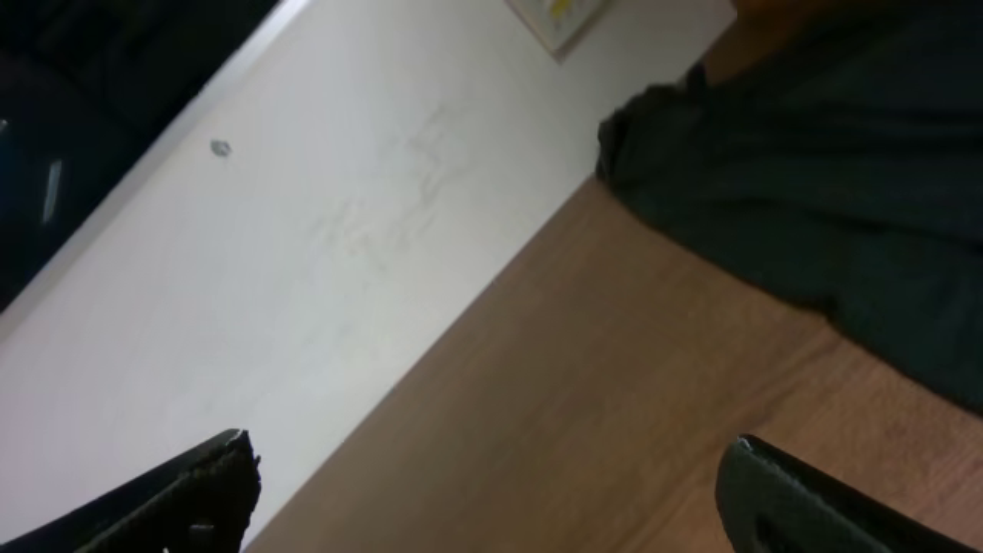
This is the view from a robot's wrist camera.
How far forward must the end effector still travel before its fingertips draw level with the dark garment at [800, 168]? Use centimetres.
27.6 cm in the pointing direction.
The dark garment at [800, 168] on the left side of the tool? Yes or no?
No
